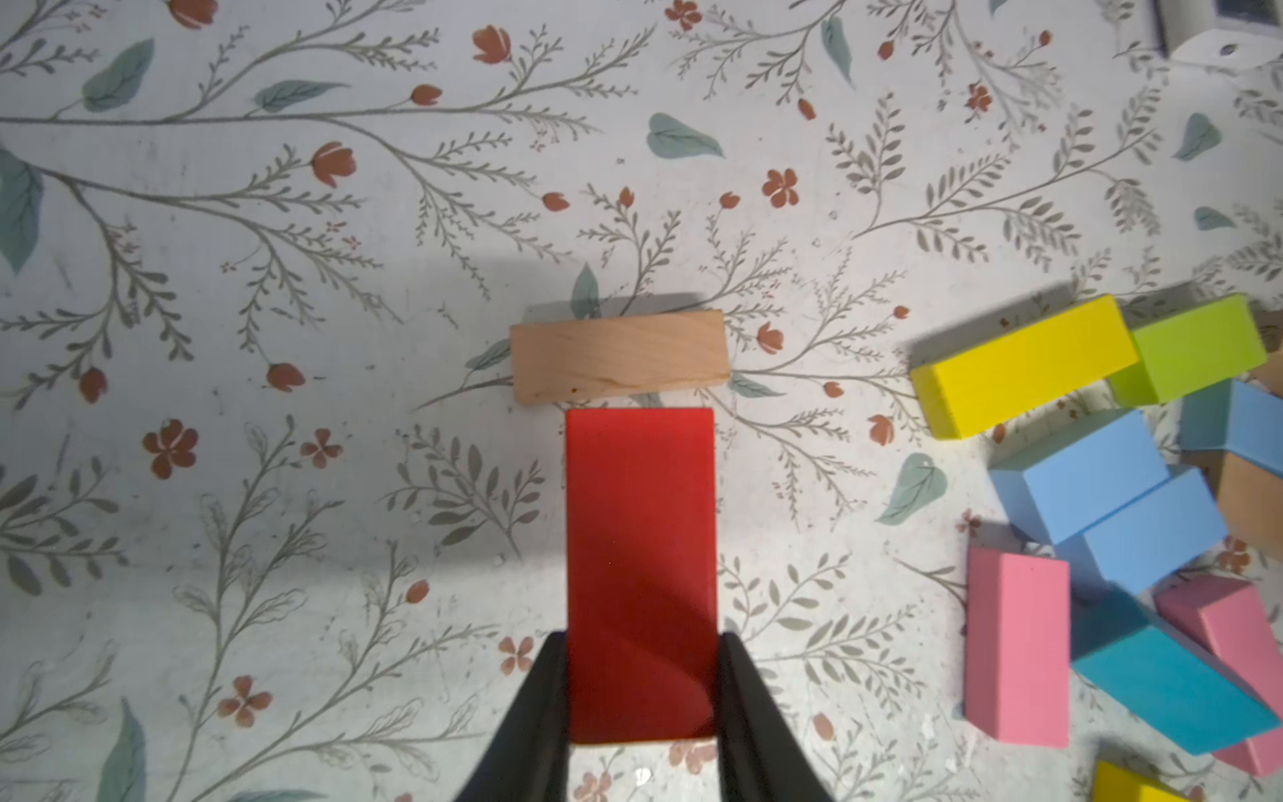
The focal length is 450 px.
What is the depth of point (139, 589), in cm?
14.0
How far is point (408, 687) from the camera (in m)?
0.146
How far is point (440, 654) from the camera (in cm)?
14.8
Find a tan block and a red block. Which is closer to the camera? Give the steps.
Tan block: pixel (620, 356), depth ≈ 15.4 cm
Red block: pixel (639, 576), depth ≈ 8.3 cm
Compare the depths: 8.3 < 15.4
Answer: red block
